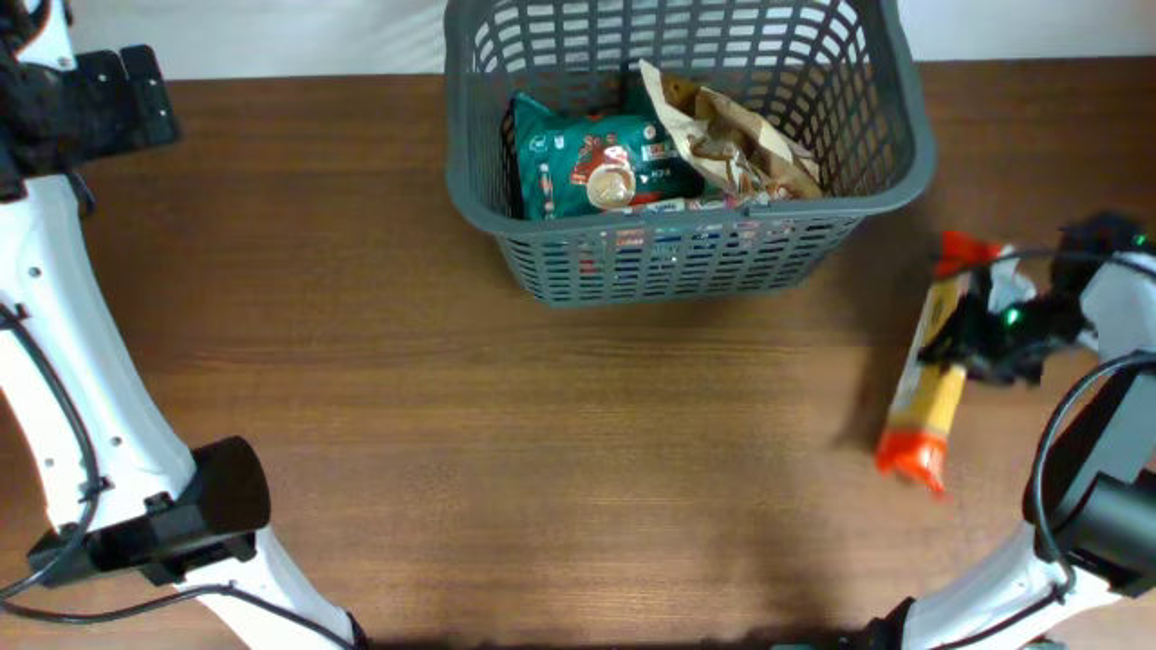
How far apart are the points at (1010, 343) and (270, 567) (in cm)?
66.8
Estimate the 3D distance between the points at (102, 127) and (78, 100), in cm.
4.9
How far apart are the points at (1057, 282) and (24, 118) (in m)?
0.745
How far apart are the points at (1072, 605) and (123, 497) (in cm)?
58.7
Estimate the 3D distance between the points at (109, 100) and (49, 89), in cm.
12.7
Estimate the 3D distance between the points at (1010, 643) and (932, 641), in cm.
5.9
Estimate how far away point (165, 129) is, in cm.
58.9
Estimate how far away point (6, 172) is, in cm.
38.9
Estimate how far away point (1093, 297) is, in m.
0.642
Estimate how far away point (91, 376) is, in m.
0.419
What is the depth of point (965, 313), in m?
0.800
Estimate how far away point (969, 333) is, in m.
0.795
